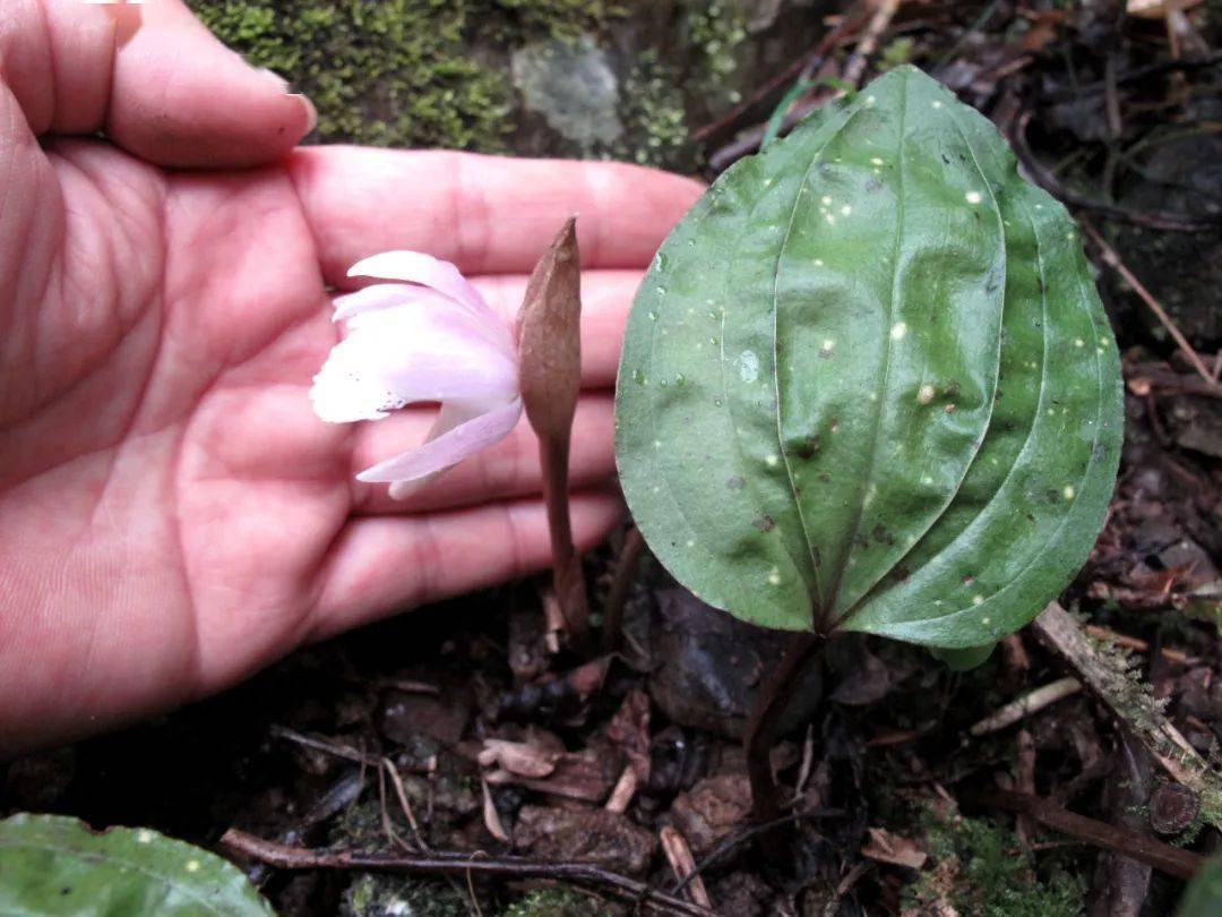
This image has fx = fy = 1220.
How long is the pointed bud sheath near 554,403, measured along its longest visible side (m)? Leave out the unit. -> 0.078
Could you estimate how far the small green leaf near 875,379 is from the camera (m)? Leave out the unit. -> 0.210
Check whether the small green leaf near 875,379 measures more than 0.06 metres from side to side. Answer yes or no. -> yes
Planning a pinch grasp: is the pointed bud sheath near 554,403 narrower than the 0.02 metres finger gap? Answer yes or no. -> yes
